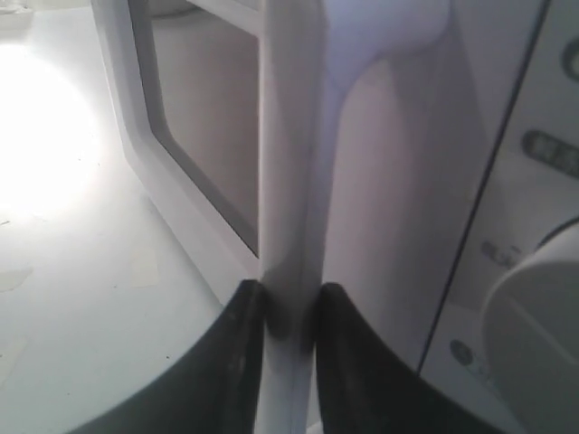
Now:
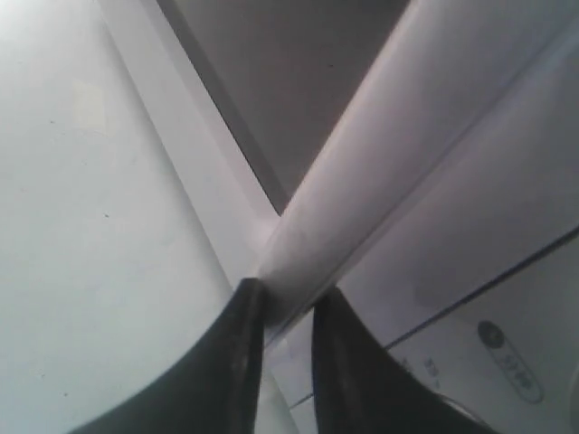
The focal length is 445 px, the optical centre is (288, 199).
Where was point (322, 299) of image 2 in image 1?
on the gripper
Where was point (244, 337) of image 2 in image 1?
on the gripper
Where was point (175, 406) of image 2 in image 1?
on the gripper
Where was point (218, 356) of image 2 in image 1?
on the gripper
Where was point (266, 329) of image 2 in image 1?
on the gripper
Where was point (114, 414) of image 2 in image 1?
on the gripper
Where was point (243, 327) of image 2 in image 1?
on the gripper
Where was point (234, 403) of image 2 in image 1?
on the gripper
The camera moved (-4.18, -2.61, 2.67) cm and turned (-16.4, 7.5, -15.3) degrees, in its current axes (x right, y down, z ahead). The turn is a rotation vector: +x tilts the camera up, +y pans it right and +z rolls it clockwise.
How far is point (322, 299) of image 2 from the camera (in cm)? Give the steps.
Match in image 1: it moves with the camera, so can't triangulate
Depth by eye: about 10.4 cm
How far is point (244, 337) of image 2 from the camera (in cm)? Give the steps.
Match in image 1: it moves with the camera, so can't triangulate
Depth by eye: about 8.6 cm
